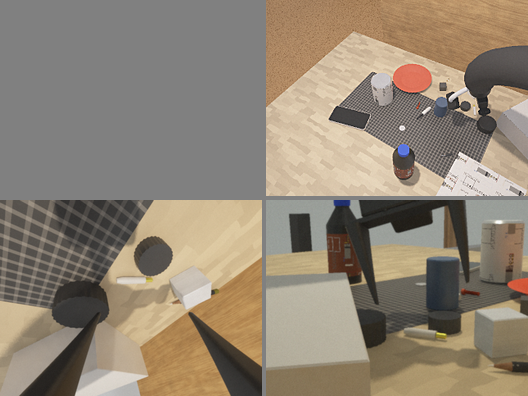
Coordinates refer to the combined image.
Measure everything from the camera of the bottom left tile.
With the cube at (191, 287) set to zero depth, pixel (240, 301) sits at 26 centimetres.
Along the camera's viewing axis, the plug at (133, 280) is 15 centimetres out.
From where the picture was taken, the box at (100, 368) is about 14 centimetres away.
The range from the camera to the cap at (152, 256) is 12 centimetres.
Seen from the camera, of pixel (242, 268) and pixel (72, 321) the further one is pixel (242, 268).
